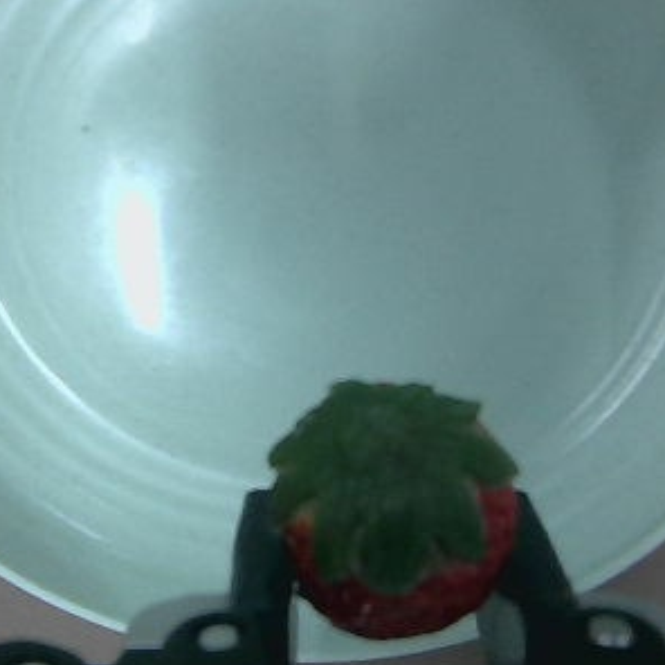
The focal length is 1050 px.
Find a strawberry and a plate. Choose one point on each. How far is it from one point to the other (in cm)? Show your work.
Strawberry: pixel (394, 499), depth: about 13.1 cm
Plate: pixel (198, 90), depth: about 19.8 cm
Gap in the image plane: about 7.2 cm
Depth gap = 19.8 - 13.1 = 6.7 cm
Total distance = sqrt(gap in the image plane^2 + depth gap^2) = sqrt(7.2^2 + 6.7^2) = 9.8 cm
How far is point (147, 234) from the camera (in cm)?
21.2
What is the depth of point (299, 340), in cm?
22.4
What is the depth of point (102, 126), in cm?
20.1
